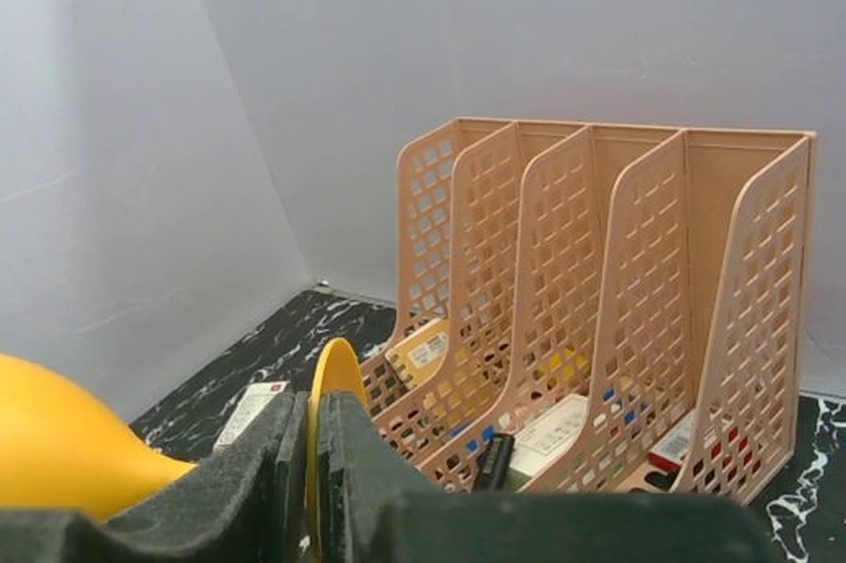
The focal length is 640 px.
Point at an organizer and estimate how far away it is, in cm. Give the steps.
Pixel: (664, 315)
Edge pixels: (450, 303), (799, 318)
Size in the image = √((799 - 450)² + (318 - 303)²) = 349 px
Actual size ≈ 26.9 cm
Depth = focal length · actual size / size in the image = 640 · 26.9 / 349 = 49.3 cm
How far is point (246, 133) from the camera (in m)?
0.956
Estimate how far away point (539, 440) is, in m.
0.544
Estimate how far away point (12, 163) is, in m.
0.757
